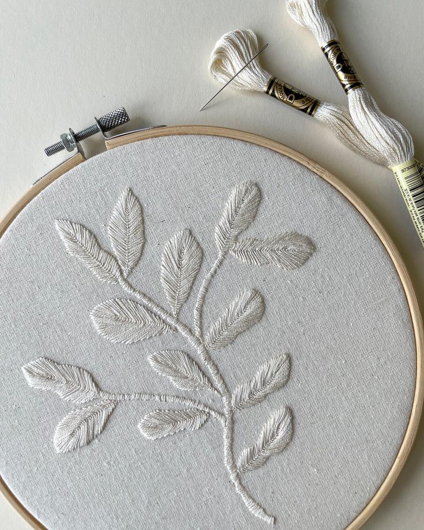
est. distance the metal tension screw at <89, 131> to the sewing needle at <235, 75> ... 6.5 cm
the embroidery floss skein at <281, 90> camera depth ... 27.1 cm
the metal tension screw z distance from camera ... 26.7 cm
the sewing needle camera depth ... 27.1 cm
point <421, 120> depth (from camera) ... 28.2 cm
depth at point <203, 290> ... 25.9 cm
